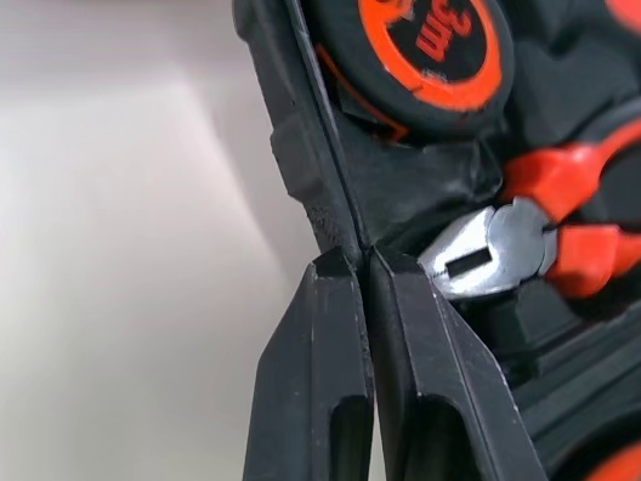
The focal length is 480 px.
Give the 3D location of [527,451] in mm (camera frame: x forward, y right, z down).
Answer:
(57, 25, 25)

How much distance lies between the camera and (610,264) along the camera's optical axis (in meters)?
0.122

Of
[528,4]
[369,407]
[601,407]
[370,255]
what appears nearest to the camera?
[369,407]

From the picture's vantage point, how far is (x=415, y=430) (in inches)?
2.50

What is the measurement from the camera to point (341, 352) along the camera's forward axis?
0.066 meters

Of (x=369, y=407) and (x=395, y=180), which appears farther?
(x=395, y=180)

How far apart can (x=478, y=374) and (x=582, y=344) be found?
0.208 feet

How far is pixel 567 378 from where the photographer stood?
11.1cm

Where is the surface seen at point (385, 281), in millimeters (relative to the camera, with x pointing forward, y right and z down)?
(81, 11, 7)

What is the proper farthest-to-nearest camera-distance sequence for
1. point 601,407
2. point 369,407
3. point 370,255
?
1. point 601,407
2. point 370,255
3. point 369,407

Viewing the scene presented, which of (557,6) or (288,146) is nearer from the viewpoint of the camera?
(288,146)

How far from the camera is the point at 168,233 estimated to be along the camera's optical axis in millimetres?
157

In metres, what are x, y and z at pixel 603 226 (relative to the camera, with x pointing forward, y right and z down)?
(0.128, 0.076, -0.004)

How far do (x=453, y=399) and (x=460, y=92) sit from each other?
0.075 metres

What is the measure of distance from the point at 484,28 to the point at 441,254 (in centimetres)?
5.7

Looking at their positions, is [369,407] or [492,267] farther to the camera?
[492,267]

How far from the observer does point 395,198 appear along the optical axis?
108 mm

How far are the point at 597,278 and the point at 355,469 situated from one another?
0.090 meters

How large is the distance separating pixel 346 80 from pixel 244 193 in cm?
8.2

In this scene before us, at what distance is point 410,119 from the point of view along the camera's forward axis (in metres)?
0.104

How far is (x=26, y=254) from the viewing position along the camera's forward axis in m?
0.144

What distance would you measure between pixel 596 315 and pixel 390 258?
6.6 centimetres

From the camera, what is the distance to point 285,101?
0.099m
